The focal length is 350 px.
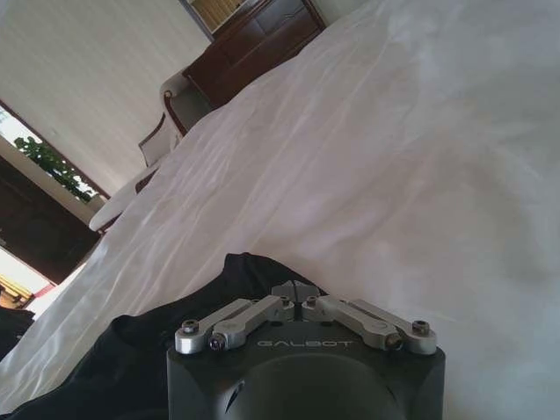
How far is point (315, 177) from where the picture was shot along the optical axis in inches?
16.03

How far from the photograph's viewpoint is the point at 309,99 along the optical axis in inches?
26.02

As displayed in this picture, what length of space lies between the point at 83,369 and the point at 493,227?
1.326ft

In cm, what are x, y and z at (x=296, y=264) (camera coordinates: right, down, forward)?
(1.5, 5.0, 31.3)

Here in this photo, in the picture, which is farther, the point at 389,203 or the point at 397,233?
the point at 389,203

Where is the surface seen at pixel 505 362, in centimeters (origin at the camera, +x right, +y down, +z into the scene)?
(10.9, 7.4, 16.5)

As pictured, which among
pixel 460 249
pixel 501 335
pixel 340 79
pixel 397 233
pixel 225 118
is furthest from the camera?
pixel 225 118

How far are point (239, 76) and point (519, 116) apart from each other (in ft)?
9.067

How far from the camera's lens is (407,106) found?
39.8cm

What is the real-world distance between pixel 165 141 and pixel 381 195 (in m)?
3.572

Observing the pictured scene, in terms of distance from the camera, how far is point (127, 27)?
10.174 feet

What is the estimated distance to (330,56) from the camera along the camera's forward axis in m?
0.822

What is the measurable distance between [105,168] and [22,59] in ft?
4.220

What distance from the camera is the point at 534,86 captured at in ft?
0.949

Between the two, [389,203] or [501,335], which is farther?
[389,203]

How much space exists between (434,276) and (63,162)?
5.121 m

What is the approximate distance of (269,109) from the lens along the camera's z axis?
81.4 centimetres

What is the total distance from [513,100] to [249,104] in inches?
31.82

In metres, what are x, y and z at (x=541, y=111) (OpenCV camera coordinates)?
(0.200, -0.076, 0.265)

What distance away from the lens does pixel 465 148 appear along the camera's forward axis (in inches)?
11.42

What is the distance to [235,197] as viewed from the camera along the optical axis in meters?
0.526

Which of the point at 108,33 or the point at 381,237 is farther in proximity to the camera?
the point at 108,33

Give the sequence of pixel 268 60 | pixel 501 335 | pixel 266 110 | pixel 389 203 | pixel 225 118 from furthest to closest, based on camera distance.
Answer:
1. pixel 268 60
2. pixel 225 118
3. pixel 266 110
4. pixel 389 203
5. pixel 501 335
